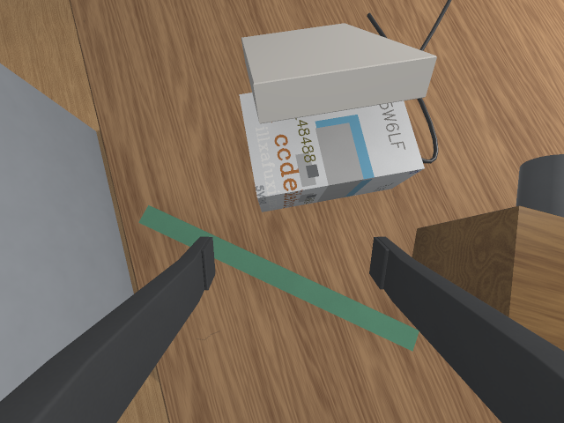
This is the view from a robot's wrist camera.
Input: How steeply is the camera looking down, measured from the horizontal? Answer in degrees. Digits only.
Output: 79
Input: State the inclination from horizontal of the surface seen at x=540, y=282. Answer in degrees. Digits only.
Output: 0
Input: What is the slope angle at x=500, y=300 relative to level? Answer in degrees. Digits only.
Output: 90
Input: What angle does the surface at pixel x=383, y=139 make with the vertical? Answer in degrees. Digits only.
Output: 90
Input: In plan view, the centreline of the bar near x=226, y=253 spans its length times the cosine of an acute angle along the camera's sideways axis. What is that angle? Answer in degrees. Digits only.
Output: 24
